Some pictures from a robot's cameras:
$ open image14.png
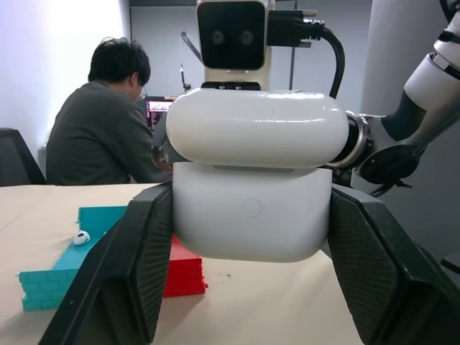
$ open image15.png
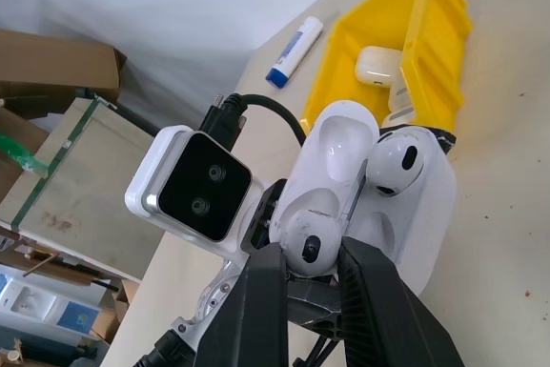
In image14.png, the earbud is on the left.
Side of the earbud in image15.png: right.
